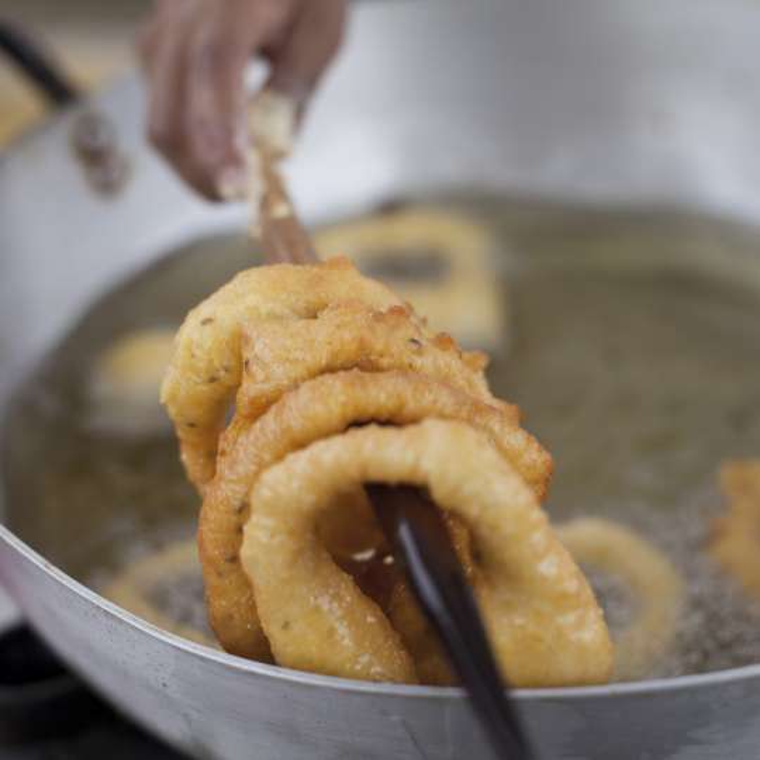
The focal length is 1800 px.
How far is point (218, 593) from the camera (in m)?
0.47
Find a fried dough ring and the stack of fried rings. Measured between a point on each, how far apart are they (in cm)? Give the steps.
Fried dough ring: pixel (503, 549), depth: about 42.9 cm
Stack of fried rings: pixel (323, 466), depth: about 42.4 cm
Difference across the image: about 4.7 cm
Depth difference = 42.9 - 42.4 = 0.5 cm
Total distance = sqrt(difference across the image^2 + depth difference^2) = sqrt(4.7^2 + 0.5^2) = 4.7 cm
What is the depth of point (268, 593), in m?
0.44
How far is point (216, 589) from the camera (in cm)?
46.6
